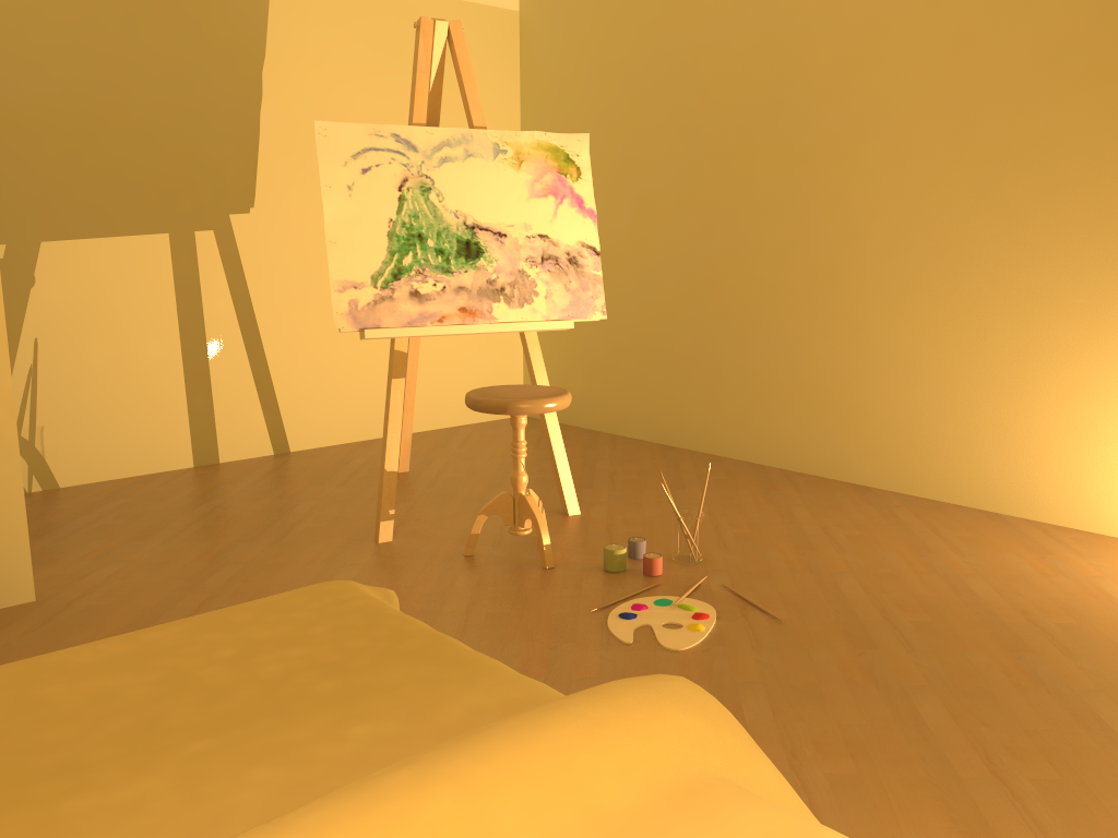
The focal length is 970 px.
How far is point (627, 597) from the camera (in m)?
2.841
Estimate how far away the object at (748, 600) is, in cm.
280.0
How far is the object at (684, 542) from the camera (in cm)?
316.9
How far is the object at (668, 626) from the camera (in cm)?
267.4
